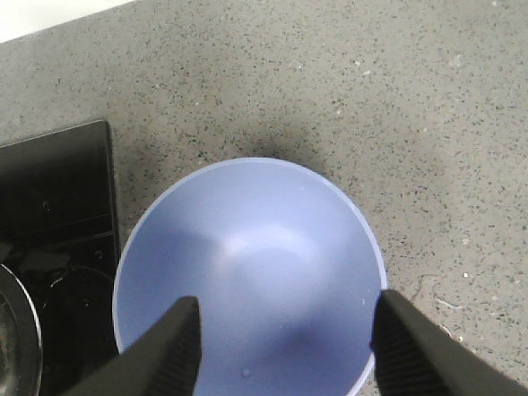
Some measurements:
Q1. What is the forward (approach-axis) distance from the jaw tips to the light blue bowl near x=246, y=287?
[A] 30.6 cm
[B] 16.7 cm
A1. B

Q2. In which lateral direction, left or right, does the light blue bowl near x=246, y=287 sit relative to the gripper?
[A] left
[B] right
A2. A

